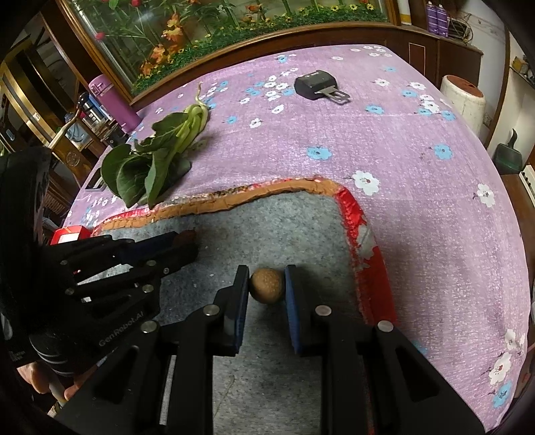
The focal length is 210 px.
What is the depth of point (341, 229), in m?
0.127
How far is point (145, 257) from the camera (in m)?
0.128
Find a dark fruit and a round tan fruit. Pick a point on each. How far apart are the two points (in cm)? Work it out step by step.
Dark fruit: pixel (187, 236), depth ≈ 17.1 cm
Round tan fruit: pixel (268, 286), depth ≈ 10.6 cm
Offset in the image plane ≈ 7.2 cm
Depth offset = 17.1 − 10.6 = 6.5 cm
Total distance = √(offset in the image plane² + depth offset²) = √(7.2² + 6.5²) = 9.7 cm
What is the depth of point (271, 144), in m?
0.210
